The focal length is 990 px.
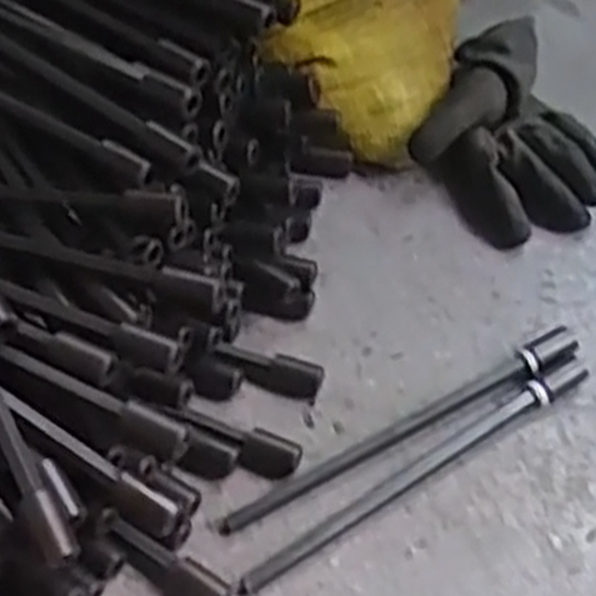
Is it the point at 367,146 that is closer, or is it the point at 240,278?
the point at 240,278

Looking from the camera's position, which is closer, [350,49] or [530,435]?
[530,435]

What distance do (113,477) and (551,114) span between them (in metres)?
0.441

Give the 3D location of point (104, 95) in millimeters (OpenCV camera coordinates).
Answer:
(-101, -106, 508)

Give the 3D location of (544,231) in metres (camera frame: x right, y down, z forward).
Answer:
(0.161, -0.044, 0.666)

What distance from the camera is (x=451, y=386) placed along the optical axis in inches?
23.52

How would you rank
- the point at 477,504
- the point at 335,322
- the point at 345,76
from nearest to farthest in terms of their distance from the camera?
the point at 477,504 < the point at 335,322 < the point at 345,76

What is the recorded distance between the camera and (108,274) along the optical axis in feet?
1.578

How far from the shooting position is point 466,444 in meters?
0.573

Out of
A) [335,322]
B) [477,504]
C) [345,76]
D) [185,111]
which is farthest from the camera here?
[345,76]

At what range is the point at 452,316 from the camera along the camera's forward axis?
0.636 metres

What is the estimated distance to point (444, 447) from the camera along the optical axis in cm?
57.1

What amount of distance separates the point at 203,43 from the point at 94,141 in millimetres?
86

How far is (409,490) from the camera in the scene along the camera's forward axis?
55.4 centimetres

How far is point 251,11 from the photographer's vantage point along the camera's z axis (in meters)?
0.507

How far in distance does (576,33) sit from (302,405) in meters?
0.414

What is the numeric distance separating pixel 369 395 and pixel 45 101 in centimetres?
25.0

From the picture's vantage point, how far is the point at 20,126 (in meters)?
0.521

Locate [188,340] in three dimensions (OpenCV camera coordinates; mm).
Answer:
(-61, 23, 548)

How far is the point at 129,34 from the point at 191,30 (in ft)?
0.117

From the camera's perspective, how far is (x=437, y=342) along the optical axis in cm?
61.9

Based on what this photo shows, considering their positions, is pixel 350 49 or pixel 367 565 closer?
pixel 367 565

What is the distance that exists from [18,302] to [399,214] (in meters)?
0.303
